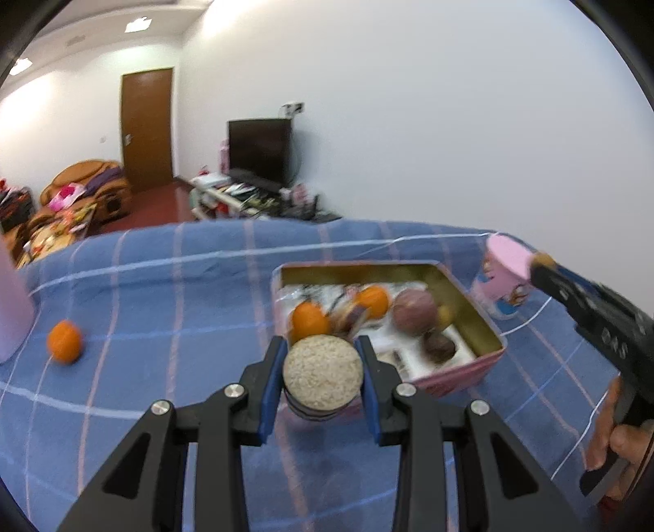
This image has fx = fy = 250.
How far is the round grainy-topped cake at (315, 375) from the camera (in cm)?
9.6
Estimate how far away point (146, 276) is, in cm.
24.1
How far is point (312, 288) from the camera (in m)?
0.28
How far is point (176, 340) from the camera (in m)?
0.21
